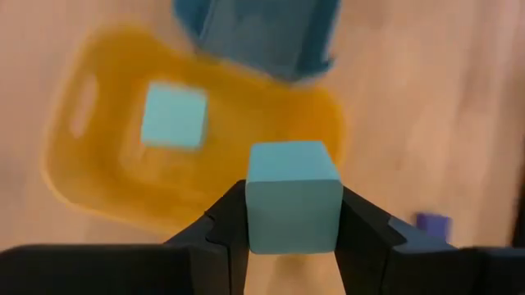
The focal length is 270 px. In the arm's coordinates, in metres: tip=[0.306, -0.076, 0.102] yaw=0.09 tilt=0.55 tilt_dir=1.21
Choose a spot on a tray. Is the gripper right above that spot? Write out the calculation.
Tray: pixel (107, 197)
Going straight down, the gripper lands at: (289, 196)
Error right in the picture ~ -0.095 m
Error up in the picture ~ -0.004 m
Picture right, in the arm's axes = (cos(yaw), sin(yaw)) = (cos(0.09), sin(0.09)) = (0.996, 0.090)
Picture up, in the arm's axes = (-sin(yaw), cos(yaw)) = (-0.090, 0.996)
Move = error right * picture right + error up * picture up = -0.095 * (0.996, 0.090) + (-0.004) * (-0.090, 0.996) = (-0.094, -0.013) m
New position = tip + move = (0.306, -0.076) + (-0.094, -0.013) = (0.212, -0.089) m
Distance to move = sqrt((-0.094)**2 + (-0.013)**2) = 0.095 m
Lined up (within 0.02 m)? 0.095 >= 0.02, so no
